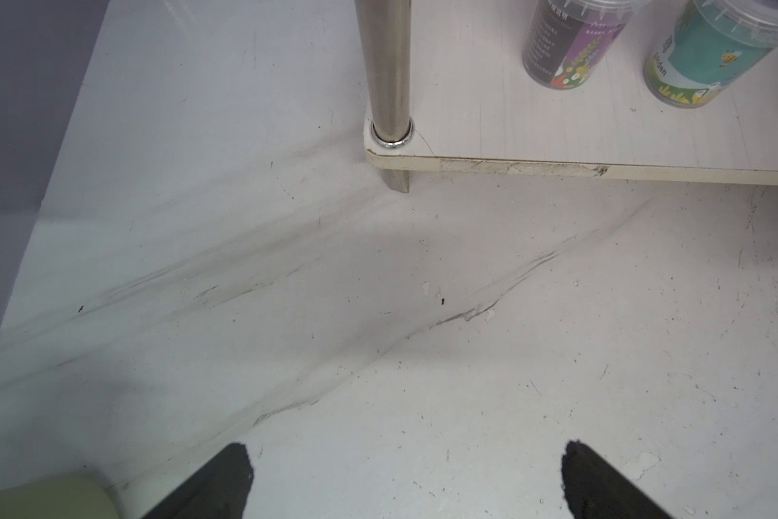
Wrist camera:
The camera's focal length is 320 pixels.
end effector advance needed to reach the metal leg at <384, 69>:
0.134 m
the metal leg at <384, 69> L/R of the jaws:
left
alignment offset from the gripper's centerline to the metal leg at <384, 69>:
0.013 m left; 0.104 m up
